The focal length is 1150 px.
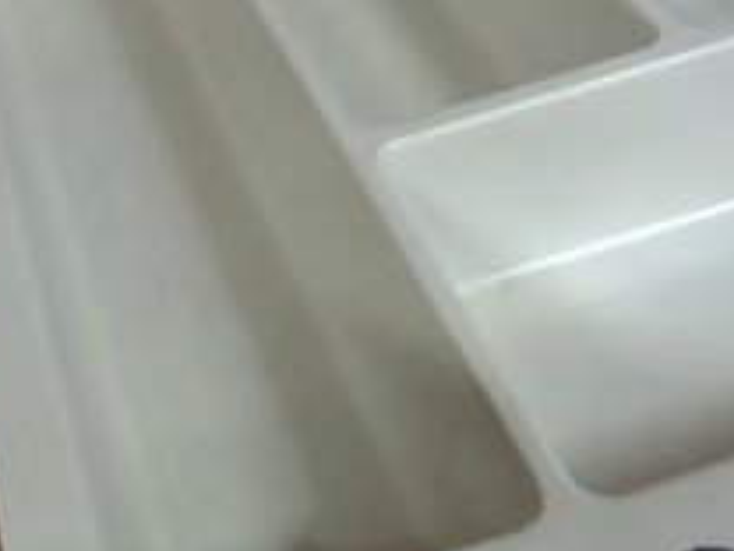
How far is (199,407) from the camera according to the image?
10.59 inches

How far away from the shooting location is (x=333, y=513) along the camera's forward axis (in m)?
0.251

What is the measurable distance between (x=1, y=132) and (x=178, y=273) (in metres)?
0.061

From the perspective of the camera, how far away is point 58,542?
18.9 cm

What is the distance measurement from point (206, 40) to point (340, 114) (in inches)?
3.38

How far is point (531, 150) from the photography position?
0.275 meters

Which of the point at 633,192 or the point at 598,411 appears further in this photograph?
the point at 633,192

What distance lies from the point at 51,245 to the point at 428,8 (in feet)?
0.474

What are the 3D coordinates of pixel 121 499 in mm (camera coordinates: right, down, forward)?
(-55, 50, 251)

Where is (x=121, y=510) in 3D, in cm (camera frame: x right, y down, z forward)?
(-5.4, 5.2, 25.0)

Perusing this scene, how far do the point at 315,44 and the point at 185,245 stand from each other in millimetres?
92

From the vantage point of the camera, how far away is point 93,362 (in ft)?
0.907

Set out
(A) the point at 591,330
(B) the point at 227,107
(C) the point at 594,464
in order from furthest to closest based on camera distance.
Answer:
(B) the point at 227,107, (A) the point at 591,330, (C) the point at 594,464

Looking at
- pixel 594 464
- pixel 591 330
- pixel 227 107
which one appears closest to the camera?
pixel 594 464

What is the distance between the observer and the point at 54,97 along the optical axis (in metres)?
0.343

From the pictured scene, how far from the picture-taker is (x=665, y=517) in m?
0.197

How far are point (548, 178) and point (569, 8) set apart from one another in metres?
0.055

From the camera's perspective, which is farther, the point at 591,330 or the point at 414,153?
the point at 591,330

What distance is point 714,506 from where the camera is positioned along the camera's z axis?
19.8 centimetres

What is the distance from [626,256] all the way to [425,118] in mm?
67

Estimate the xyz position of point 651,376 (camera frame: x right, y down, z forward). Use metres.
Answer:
(0.061, 0.022, 0.274)

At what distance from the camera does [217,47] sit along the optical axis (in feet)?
1.063

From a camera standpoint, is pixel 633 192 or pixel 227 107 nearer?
pixel 633 192
